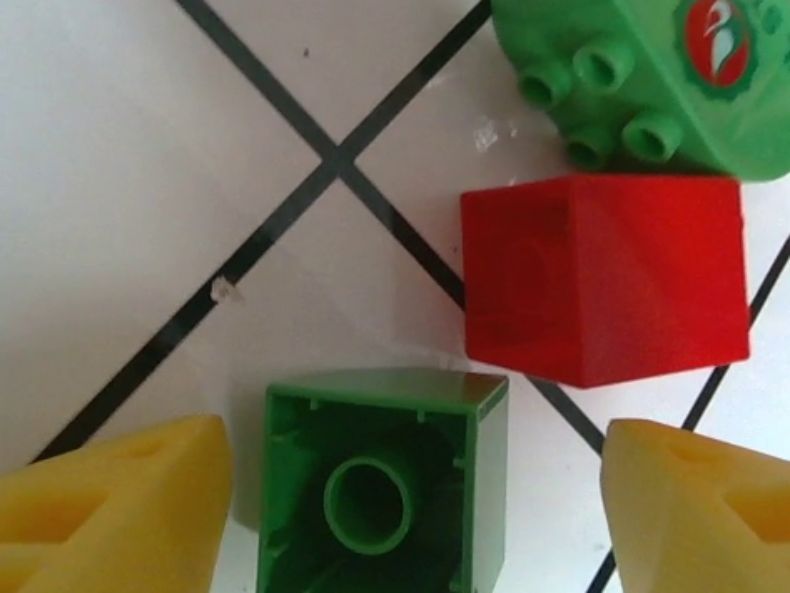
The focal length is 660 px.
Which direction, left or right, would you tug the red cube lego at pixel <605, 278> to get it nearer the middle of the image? left
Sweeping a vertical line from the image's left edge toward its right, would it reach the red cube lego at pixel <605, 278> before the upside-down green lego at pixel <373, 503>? no
